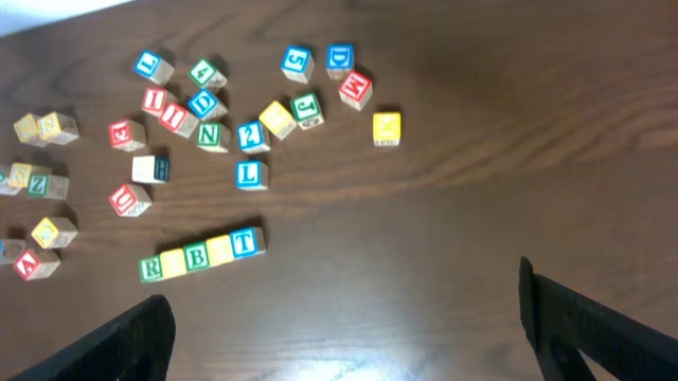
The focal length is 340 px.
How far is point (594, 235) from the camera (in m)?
0.37
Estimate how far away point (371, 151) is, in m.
0.42
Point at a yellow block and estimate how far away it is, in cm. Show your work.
Position in the image: (219, 250)
Opposite edges: (217, 237), (222, 262)
Span in the image = √((222 - 217)² + (262 - 237)²) = 25 px
Actual span ≈ 3.0 cm
Depth = focal length · actual span / span in the image = 340 · 3.0 / 25 = 40.8 cm
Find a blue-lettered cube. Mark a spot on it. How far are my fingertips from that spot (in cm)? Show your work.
Where the fingertips would meet: at (334, 314), depth ≈ 9.5 cm
Blue-lettered cube: at (298, 65), depth ≈ 41.4 cm
Ahead = object depth - fingertip depth = 41.4 - 9.5 = 31.9 cm
Right of the fingertips ≈ -4.5 cm
Down from the fingertips ≈ -18.4 cm
Straight-line distance = √(ahead² + right² + down²) = √(31.9² + (-4.5)² + (-18.4)²) = 37.1 cm
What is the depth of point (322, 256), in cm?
41.3
